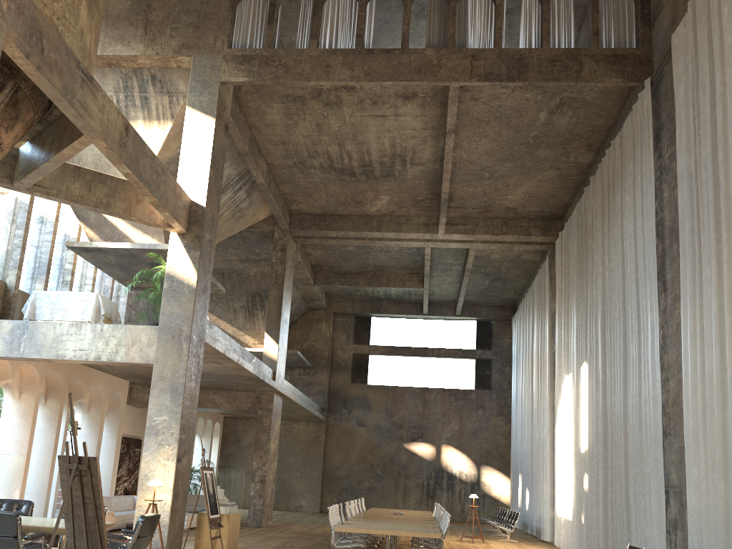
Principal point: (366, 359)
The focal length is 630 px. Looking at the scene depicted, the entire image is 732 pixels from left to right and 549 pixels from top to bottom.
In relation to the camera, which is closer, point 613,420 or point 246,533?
point 613,420

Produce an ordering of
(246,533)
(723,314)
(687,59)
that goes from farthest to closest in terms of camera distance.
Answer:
(246,533) > (687,59) > (723,314)

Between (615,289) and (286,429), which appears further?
(286,429)

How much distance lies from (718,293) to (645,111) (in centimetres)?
477

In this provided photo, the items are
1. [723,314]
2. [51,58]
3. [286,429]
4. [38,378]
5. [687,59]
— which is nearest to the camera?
[51,58]

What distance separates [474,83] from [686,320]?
19.2ft

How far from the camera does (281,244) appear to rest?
1909 centimetres

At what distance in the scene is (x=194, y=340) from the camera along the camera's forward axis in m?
11.3

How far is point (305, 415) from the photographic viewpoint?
81.8 feet

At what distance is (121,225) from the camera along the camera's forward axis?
14.2m

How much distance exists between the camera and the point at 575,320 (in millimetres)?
15357

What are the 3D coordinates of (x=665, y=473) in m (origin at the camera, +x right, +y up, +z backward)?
(4.72, -1.80, -9.89)

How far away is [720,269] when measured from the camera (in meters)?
8.03

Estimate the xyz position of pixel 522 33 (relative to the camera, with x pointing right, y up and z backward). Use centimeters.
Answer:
(302, 627, -1210)

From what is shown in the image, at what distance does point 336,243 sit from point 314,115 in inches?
247

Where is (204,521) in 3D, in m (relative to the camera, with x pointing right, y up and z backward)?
(-2.92, -2.92, -11.32)

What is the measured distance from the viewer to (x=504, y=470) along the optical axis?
26.5 m

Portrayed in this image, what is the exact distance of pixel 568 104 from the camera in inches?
511

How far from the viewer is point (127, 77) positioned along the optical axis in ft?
41.9

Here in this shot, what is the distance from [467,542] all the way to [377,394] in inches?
444

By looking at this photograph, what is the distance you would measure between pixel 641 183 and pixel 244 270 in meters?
15.3

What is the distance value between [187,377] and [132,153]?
380cm

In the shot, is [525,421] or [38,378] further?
[525,421]
